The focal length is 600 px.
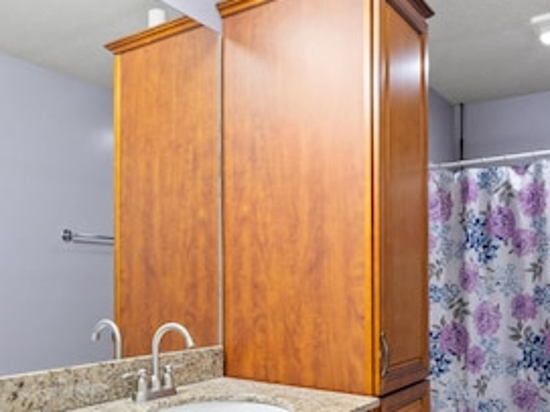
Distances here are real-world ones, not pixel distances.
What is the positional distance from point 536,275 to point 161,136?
210 centimetres

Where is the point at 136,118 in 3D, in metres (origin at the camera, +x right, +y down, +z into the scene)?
(-0.41, -0.25, 1.78)

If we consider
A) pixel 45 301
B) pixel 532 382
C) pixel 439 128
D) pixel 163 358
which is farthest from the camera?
pixel 439 128

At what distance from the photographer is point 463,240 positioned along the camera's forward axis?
3262mm

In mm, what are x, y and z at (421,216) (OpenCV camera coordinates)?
(472, 44, 2034)

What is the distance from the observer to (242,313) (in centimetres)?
188

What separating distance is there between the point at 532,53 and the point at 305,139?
6.80ft

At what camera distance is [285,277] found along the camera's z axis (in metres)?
1.81

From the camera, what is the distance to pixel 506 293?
10.2 ft

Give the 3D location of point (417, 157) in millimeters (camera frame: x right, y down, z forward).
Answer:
(448, -145, 2015)

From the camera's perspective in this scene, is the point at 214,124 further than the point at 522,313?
No

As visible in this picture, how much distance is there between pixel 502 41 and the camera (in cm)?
322

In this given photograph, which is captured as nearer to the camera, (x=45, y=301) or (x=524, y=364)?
(x=45, y=301)

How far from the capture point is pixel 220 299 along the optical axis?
1.93 m

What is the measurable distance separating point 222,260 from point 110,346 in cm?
50

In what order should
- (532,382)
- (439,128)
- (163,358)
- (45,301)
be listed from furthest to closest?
1. (439,128)
2. (532,382)
3. (163,358)
4. (45,301)

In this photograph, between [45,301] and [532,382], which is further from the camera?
[532,382]

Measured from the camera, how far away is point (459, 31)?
10.1 ft

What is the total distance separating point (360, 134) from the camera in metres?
1.73

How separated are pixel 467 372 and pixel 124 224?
7.22 ft

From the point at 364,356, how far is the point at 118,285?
0.72 m

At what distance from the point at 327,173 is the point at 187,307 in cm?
60

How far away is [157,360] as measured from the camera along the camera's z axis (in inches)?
64.5
